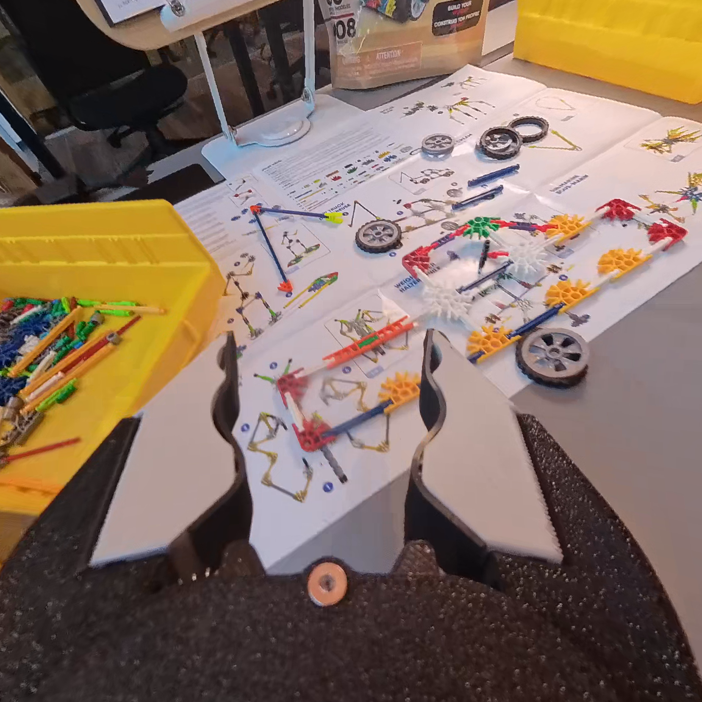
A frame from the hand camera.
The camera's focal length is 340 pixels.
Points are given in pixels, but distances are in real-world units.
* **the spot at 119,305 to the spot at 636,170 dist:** 0.523 metres
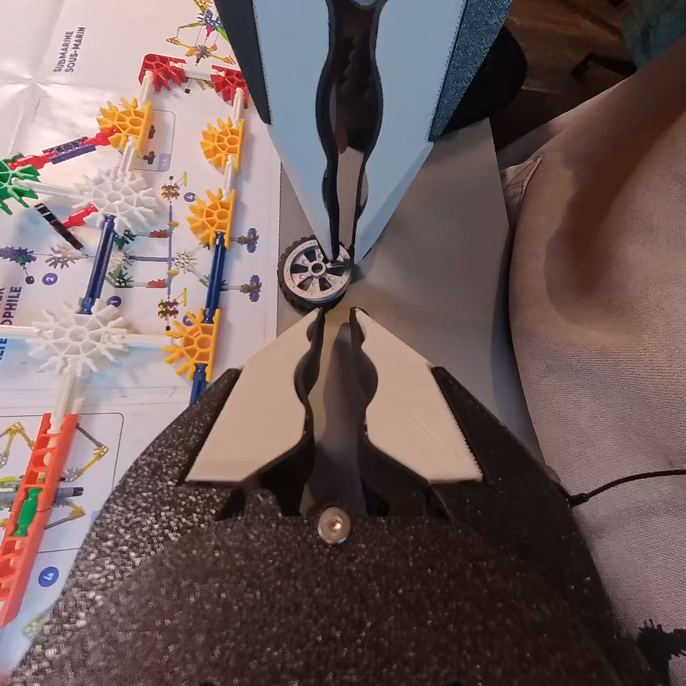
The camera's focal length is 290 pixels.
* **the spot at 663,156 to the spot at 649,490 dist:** 0.141 metres
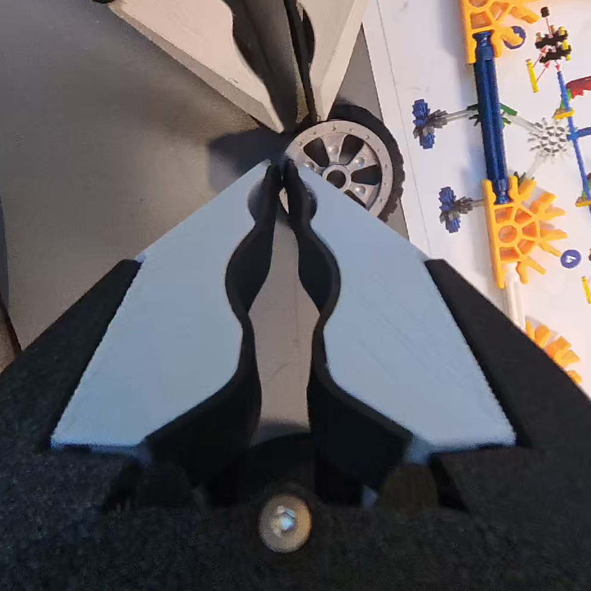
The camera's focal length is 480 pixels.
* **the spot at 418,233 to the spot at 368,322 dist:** 0.093 metres
